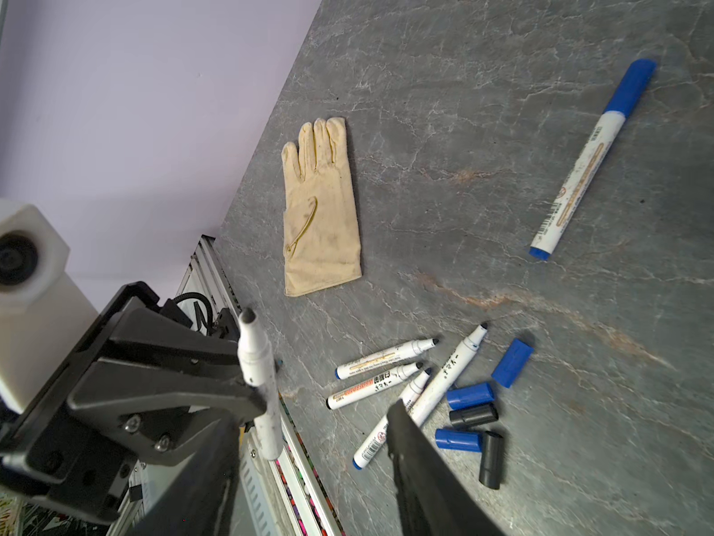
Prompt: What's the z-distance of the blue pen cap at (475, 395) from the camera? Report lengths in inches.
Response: The blue pen cap at (475, 395) sits about 9.3in away.

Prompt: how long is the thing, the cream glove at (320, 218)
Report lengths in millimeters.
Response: It measures roughly 235mm.

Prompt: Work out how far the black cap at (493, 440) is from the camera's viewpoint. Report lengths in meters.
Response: Looks like 0.225m.

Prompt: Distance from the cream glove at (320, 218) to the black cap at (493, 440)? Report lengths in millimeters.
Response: Approximately 287mm.

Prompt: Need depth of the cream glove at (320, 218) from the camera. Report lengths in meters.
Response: Looks like 0.411m.

